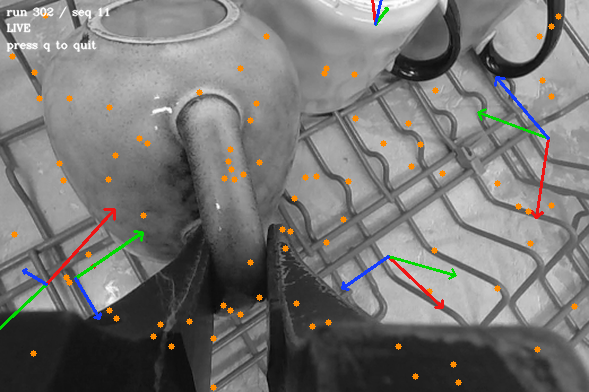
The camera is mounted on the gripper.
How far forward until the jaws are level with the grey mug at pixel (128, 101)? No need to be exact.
The remaining forward travel before the fingers are even with the grey mug at pixel (128, 101) is 1 inch.
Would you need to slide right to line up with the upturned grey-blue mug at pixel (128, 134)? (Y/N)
N
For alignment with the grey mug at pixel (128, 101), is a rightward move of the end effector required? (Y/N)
N
